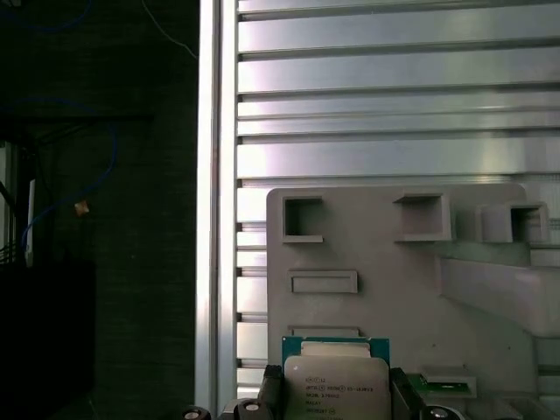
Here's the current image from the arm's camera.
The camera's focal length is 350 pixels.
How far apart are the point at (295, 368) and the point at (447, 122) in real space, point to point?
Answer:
Just about 10.3 inches.
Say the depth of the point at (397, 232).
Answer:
It's roughly 11.3 inches from the lens.
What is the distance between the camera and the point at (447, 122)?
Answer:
About 11.7 inches from the camera.
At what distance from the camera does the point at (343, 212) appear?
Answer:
Maybe 11.5 inches.
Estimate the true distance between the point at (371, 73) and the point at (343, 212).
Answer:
Looks like 5.0 inches.
